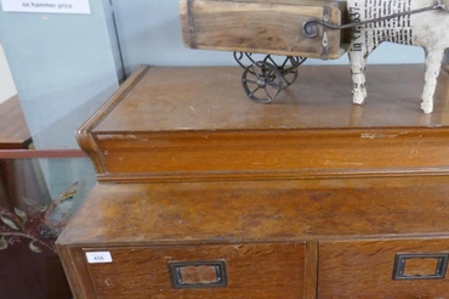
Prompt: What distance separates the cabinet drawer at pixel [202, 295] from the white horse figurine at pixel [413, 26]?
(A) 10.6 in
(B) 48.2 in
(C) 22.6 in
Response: C

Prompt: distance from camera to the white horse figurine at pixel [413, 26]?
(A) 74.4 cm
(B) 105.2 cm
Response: B

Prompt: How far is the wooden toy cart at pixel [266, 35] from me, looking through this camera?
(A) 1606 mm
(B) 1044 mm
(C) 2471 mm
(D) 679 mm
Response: B

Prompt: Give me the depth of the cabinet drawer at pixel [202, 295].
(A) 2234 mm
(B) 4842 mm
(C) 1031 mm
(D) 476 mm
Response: C

